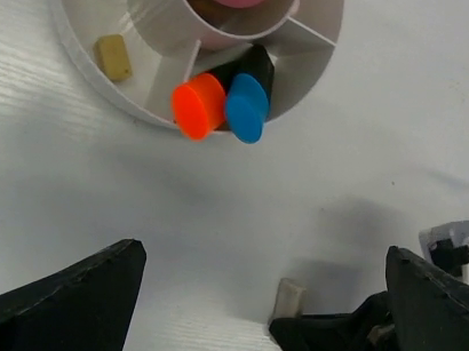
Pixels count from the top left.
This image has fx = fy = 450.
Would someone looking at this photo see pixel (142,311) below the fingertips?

Yes.

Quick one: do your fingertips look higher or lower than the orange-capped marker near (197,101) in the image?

In the image, the fingertips appear lower than the orange-capped marker near (197,101).

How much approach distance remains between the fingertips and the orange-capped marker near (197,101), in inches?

I'd say 3.2in.

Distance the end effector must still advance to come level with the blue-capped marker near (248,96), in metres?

Approx. 0.095m.

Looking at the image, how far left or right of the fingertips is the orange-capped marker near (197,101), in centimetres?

That's 3.2cm left.

